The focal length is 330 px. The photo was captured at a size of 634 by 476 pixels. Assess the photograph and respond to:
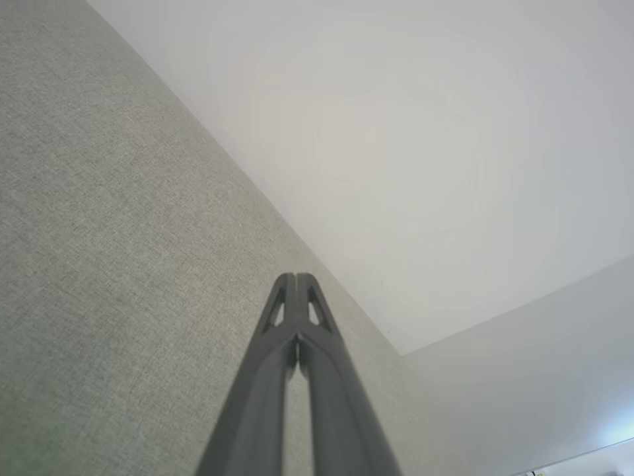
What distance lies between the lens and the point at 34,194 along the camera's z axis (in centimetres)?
17.5

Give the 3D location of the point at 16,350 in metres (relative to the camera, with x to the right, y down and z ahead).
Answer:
(-0.138, 0.052, 0.138)

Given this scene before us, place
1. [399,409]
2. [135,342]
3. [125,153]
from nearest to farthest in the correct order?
[135,342], [125,153], [399,409]

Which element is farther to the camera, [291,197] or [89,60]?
[291,197]

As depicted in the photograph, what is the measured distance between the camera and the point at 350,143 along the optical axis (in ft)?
1.945

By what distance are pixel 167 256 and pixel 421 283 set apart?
2.126 ft

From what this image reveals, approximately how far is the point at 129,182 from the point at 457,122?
1.763 feet

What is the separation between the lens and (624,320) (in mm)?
751

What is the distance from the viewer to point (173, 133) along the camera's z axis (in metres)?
0.335

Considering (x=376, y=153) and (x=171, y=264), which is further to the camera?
(x=376, y=153)

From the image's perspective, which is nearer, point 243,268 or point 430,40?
point 243,268

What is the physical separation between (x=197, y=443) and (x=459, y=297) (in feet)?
2.404

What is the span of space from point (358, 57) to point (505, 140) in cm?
30.4

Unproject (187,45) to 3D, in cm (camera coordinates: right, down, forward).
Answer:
(-21.2, -31.7, 50.4)

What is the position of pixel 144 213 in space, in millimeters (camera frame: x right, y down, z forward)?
(-130, -19, 238)

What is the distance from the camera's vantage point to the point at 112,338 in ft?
0.574

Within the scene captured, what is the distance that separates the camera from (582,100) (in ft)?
1.744

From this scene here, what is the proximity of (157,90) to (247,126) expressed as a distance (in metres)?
0.223

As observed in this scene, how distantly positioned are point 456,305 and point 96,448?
0.795 m

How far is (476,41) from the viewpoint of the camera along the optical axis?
501mm

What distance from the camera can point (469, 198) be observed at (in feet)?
2.133

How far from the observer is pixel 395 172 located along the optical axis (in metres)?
0.624

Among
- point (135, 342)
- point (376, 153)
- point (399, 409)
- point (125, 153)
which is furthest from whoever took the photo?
point (376, 153)
